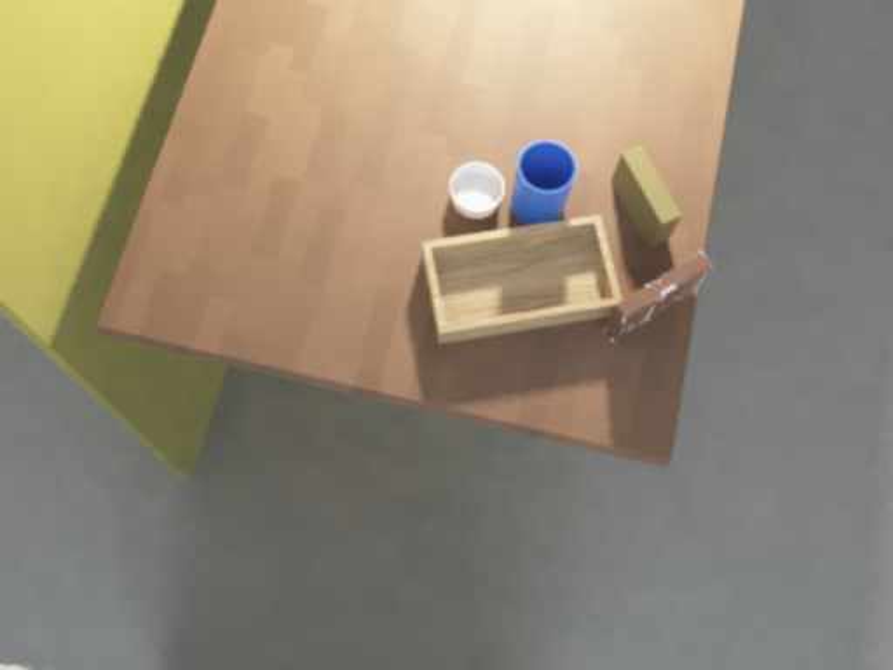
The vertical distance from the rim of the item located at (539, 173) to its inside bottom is 8.1 cm.
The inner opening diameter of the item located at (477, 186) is 5.7 cm.
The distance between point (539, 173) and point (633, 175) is 10.9 cm.
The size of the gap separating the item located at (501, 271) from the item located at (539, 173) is 1.1 cm.
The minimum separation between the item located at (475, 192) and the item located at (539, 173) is 0.9 cm.
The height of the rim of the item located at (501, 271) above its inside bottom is 2.7 cm.
